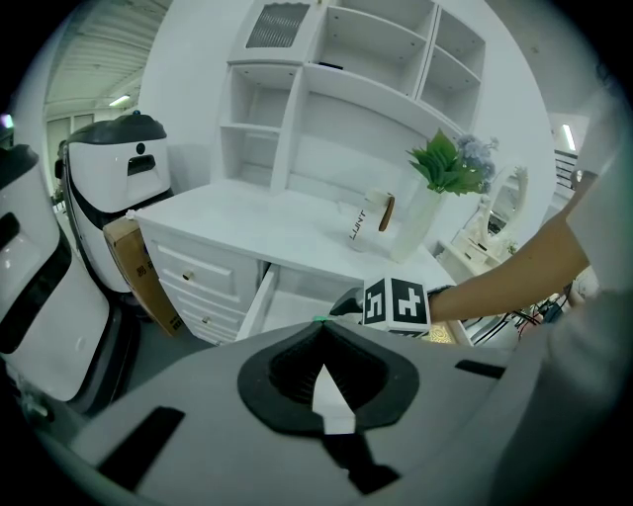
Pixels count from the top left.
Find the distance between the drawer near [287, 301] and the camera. The drawer near [287, 301] sits about 0.345m away.
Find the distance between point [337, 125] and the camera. Point [337, 125] sits about 0.595m away.
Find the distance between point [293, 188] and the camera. Point [293, 188] sits about 0.757m away.
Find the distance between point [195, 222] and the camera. Point [195, 222] sits about 0.288m away.
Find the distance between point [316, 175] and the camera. Point [316, 175] sits about 0.734m away.
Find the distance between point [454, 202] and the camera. Point [454, 202] sits about 0.755m away.
